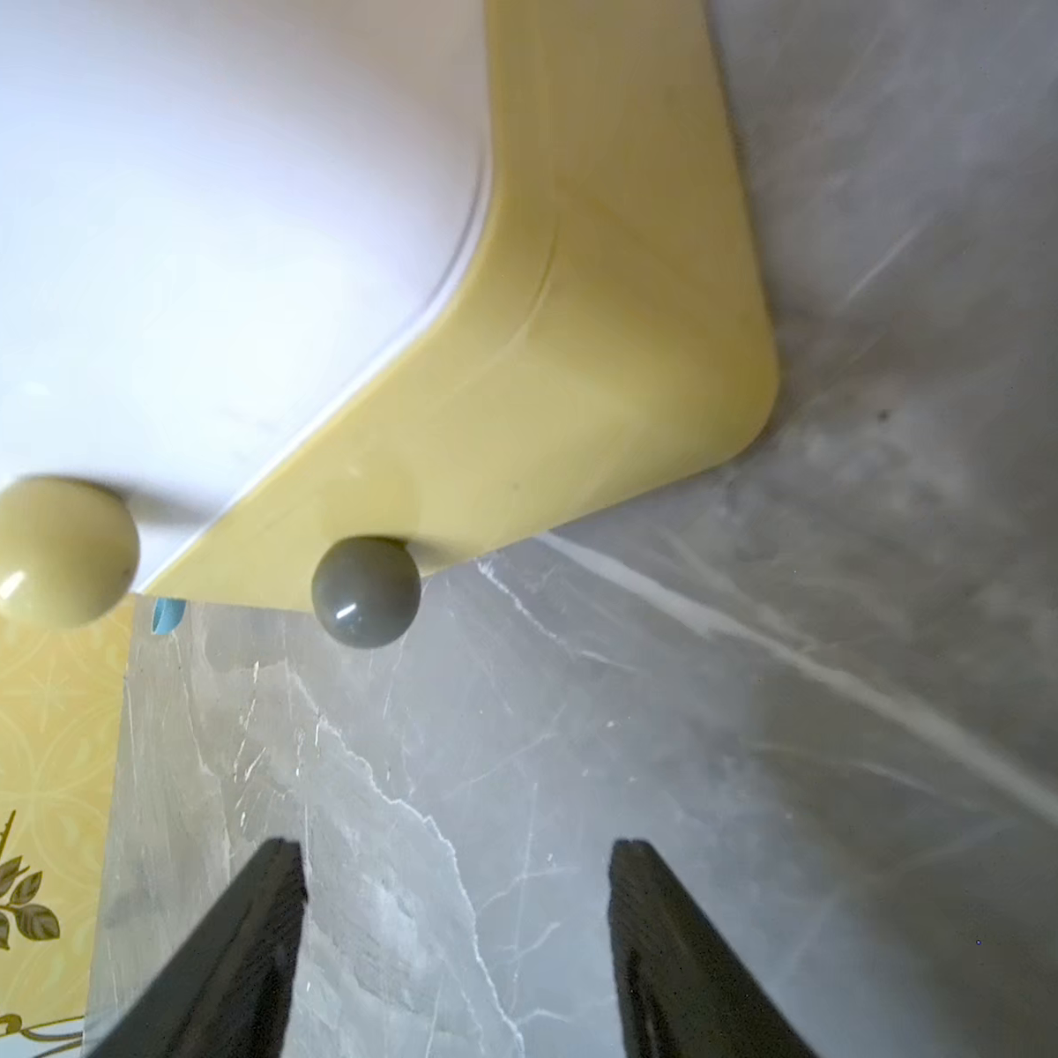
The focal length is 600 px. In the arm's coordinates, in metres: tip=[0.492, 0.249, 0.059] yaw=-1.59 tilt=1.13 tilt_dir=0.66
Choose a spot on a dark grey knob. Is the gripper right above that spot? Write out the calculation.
Dark grey knob: pixel (364, 575)
Spot straight below the gripper: (651, 843)
Offset right in the picture ≈ -0.042 m
Offset up in the picture ≈ 0.055 m
Picture right, in the arm's axes = (cos(yaw), sin(yaw)) = (cos(-1.59), sin(-1.59)) = (-0.019, -1.000)
Picture up, in the arm's axes = (-sin(yaw), cos(yaw)) = (1.000, -0.019)
Move = offset right · picture right + offset up · picture up = -0.042 · (-0.019, -1.000) + 0.055 · (1.000, -0.019) = (0.056, 0.041) m
Target = tip + move = (0.492, 0.249) + (0.056, 0.041) = (0.548, 0.290) m
Distance to move = √(0.056² + 0.041²) = 0.069 m
Lined up (within 0.02 m)? 0.069 ≥ 0.02, so no
